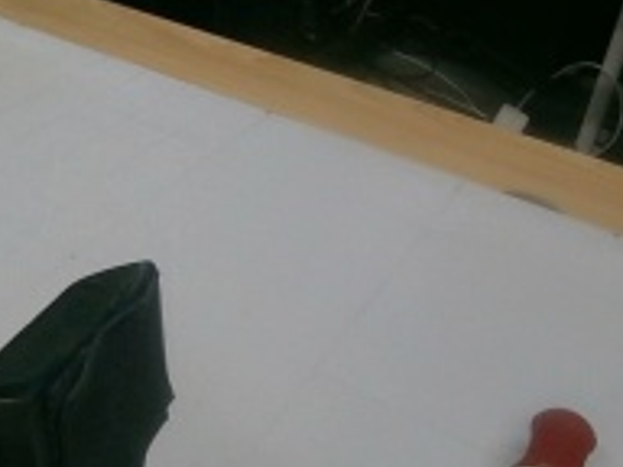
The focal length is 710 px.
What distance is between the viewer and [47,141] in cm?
37.7

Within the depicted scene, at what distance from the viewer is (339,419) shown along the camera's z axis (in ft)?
0.799

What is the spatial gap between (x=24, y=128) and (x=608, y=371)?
0.312m

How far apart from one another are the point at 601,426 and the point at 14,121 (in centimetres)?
32.7

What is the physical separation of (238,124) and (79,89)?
9.9cm

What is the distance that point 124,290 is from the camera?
8.7 centimetres

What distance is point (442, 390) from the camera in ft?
0.837

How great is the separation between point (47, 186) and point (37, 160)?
25 millimetres

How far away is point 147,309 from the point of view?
0.292 feet

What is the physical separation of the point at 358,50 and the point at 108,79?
156.6 centimetres

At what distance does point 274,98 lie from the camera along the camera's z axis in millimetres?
455

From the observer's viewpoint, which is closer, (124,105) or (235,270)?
(235,270)

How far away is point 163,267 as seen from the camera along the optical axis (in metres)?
0.303

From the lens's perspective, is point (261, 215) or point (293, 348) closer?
point (293, 348)

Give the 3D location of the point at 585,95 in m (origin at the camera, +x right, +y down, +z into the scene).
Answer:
(0.638, -0.319, 1.628)

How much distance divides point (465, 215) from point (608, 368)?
0.103m

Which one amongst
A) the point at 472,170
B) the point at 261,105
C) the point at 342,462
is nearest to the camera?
the point at 342,462

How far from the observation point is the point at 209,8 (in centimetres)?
157.8

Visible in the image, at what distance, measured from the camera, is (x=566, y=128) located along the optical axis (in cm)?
164.8

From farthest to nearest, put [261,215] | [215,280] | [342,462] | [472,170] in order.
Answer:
[472,170]
[261,215]
[215,280]
[342,462]

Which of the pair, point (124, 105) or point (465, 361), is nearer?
point (465, 361)

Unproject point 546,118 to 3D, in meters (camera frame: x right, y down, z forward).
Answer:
(0.567, -0.275, 1.688)

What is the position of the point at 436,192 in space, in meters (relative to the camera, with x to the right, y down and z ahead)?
(0.063, -0.020, 0.353)
